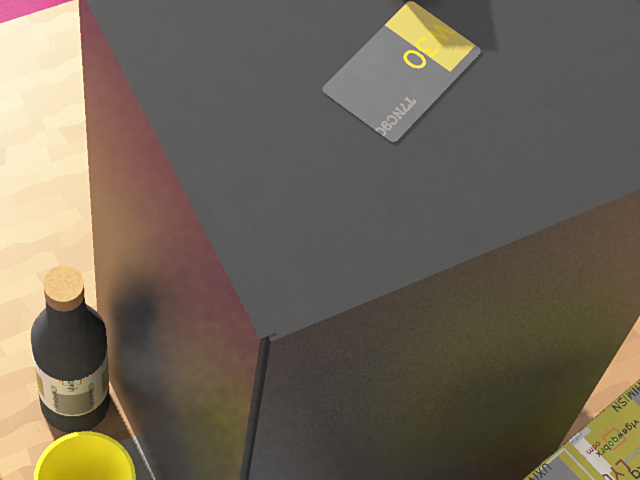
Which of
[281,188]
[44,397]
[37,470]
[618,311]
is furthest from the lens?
[44,397]

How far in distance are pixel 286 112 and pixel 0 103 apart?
0.692 meters

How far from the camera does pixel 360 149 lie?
0.941m

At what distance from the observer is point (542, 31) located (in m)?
0.990

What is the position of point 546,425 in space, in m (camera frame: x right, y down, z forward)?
(0.179, 0.147, 1.317)

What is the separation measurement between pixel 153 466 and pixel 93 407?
2.79 inches

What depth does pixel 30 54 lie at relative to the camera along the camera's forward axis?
1.605m

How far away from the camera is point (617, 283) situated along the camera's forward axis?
1080 millimetres

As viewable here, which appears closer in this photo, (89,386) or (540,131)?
(540,131)

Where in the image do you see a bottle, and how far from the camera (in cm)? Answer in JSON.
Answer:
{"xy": [70, 355], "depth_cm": 129.8}

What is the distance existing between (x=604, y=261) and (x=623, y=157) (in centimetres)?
9.6

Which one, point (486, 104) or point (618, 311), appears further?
point (618, 311)

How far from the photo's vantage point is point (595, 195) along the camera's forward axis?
94.1cm

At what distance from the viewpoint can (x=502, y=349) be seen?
1.087 metres

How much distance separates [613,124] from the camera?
0.964 metres

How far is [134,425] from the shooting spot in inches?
55.67

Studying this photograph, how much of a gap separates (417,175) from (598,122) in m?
0.114

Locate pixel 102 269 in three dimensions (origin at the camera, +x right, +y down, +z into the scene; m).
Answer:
(-0.166, 0.022, 1.269)
